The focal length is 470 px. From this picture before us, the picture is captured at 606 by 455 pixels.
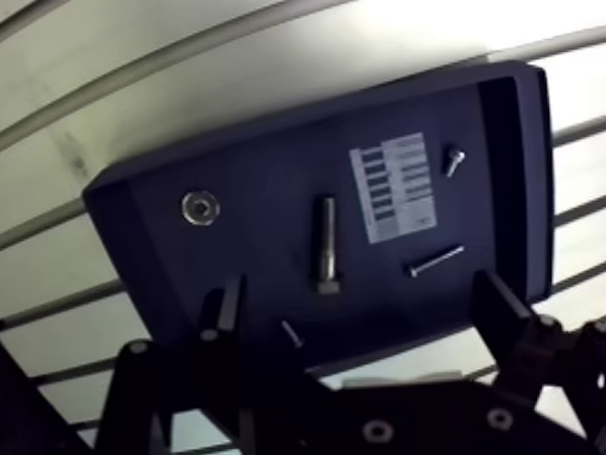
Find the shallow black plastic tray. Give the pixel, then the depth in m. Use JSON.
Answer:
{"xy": [253, 194], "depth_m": 0.217}

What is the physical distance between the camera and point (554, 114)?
21.4cm

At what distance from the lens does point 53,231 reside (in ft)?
0.733

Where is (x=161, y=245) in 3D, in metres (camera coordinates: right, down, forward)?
(-0.070, 0.009, 0.224)

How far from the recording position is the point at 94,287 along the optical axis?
0.249 meters

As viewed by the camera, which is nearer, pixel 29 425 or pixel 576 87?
pixel 576 87

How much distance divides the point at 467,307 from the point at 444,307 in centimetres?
1.3

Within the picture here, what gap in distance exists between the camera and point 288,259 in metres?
0.233

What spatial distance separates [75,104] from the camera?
20.3 centimetres

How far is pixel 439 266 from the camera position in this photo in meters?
0.241

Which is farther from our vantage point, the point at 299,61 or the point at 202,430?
the point at 202,430

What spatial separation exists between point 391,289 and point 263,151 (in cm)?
10.1

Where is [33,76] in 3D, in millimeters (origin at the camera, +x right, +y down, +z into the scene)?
(-128, -73, 187)

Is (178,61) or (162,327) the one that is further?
(162,327)

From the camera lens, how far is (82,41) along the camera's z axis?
0.183 meters

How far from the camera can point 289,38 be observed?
193 millimetres

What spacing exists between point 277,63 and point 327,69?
0.88 inches

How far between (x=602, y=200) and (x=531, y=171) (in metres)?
0.094
